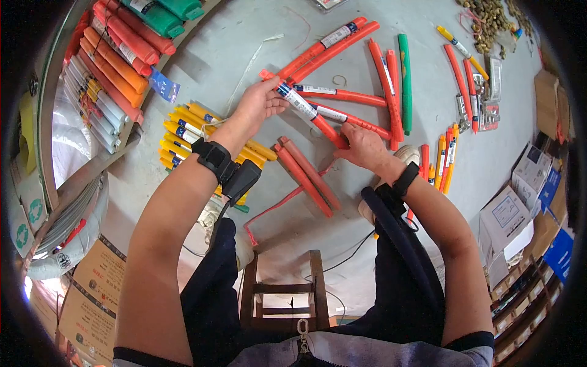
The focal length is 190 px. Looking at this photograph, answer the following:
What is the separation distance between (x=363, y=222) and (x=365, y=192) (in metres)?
0.246

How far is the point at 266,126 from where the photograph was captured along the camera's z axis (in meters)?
0.389

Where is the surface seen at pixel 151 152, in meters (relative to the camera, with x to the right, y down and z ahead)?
(-0.390, -0.089, 0.392)

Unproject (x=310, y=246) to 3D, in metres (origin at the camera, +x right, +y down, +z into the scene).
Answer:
(0.047, 0.201, 0.591)

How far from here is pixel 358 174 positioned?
457 mm

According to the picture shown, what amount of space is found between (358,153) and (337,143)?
58 millimetres

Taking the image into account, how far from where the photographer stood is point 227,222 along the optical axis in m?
0.357

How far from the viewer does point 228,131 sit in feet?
0.789

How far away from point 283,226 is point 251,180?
307 mm

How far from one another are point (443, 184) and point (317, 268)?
19.21 inches

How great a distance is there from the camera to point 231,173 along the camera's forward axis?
9.67 inches

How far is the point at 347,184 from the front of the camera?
0.470m

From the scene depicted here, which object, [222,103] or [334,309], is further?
[334,309]

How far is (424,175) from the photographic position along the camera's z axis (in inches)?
17.42

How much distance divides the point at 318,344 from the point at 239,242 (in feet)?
1.218

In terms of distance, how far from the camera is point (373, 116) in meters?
0.377

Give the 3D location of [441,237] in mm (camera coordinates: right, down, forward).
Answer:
(224, 81, 218)

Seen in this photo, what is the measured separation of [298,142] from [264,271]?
20.59 inches

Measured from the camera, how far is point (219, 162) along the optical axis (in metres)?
0.225
